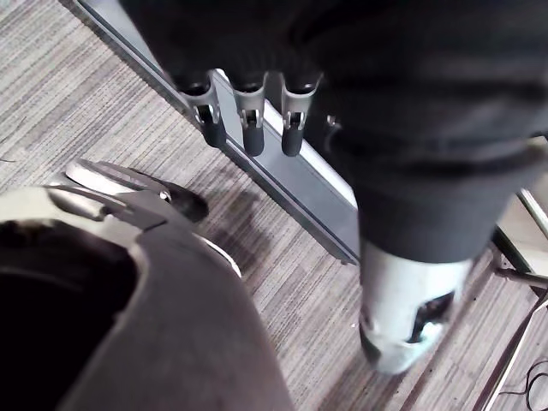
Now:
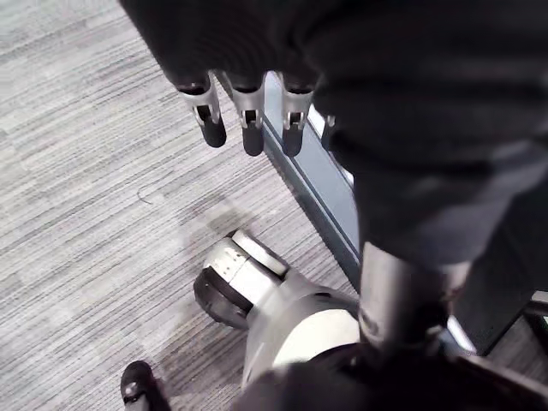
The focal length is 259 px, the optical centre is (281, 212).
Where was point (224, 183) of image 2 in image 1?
[96, 119]
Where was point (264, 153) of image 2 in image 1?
[135, 74]
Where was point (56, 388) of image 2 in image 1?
out of view
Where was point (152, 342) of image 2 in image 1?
hidden
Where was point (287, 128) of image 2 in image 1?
on the gripper
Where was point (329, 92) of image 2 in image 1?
on the gripper
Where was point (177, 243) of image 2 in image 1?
hidden
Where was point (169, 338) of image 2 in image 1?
hidden
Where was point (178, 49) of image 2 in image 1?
on the gripper
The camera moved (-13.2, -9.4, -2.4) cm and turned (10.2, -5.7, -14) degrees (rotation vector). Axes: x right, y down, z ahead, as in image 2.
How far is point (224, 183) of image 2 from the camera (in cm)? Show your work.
Match in image 1: (96, 119)
Lens distortion: small
Without the rotation = (96, 119) rotated by (-10.2, 5.7, 14) degrees = (160, 138)
Parallax in x = 160 − 224 = -64 px
Pixels from centre = 160 − 281 = -121 px
Depth = (focal length × move right − pixels from centre × move ahead) / parallax = (259 × (-13.2) − (-121) × (-2.4)) / (-64) = (-3418.8 − 290.4) / (-64) = -3709.2 / (-64) = 58.0 cm
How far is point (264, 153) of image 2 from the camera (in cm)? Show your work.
Match in image 1: (135, 74)
Lens distortion: small
Without the rotation = (135, 74) rotated by (-10.2, 5.7, 14) degrees = (204, 109)
Parallax in x = 204 − 264 = -60 px
Pixels from centre = 204 − 281 = -77 px
Depth = (focal length × move right − pixels from centre × move ahead) / parallax = (259 × (-13.2) − (-77) × (-2.4)) / (-60) = (-3418.8 − 184.8) / (-60) = -3603.6 / (-60) = 60.1 cm
